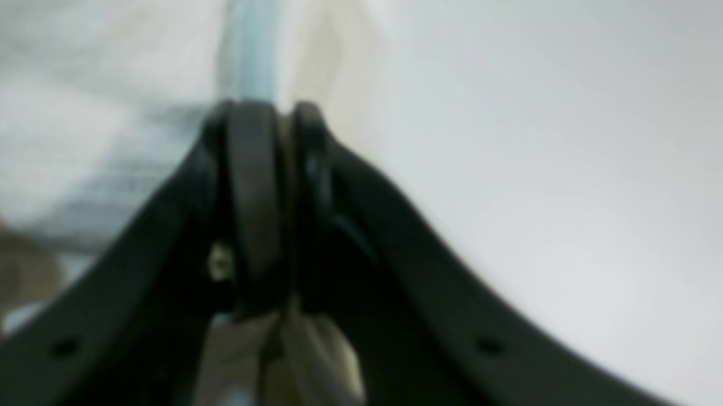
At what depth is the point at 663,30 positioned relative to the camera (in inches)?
5.30

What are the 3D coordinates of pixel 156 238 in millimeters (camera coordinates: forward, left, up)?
(75, 32, -6)

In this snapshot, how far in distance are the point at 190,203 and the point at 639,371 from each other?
10.9 centimetres

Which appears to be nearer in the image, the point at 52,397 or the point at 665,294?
the point at 52,397

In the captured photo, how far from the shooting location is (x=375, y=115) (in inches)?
4.80

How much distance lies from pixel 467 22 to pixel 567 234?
5.7 cm

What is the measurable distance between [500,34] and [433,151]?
0.113 ft

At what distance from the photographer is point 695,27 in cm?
13.6

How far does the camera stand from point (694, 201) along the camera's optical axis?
0.13 m

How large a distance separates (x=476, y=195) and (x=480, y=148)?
1.2 centimetres

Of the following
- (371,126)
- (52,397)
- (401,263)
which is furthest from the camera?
(371,126)

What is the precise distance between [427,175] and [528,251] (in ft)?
0.10

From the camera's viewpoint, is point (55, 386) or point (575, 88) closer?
point (55, 386)

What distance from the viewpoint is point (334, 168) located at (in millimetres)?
95

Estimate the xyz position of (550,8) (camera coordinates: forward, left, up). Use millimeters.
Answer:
(131, -46, 49)

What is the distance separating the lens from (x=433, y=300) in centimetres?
6.8

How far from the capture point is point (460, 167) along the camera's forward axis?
0.12 m

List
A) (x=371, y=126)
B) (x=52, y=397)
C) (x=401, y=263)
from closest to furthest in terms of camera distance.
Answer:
(x=52, y=397) → (x=401, y=263) → (x=371, y=126)

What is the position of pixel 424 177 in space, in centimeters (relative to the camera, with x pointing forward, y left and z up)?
(12.3, -1.4, 0.6)

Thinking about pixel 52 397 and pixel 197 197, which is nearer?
pixel 52 397

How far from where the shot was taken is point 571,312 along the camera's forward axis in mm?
126

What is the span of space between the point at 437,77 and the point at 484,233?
0.04 m

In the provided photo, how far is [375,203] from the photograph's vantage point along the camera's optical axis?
3.39 inches
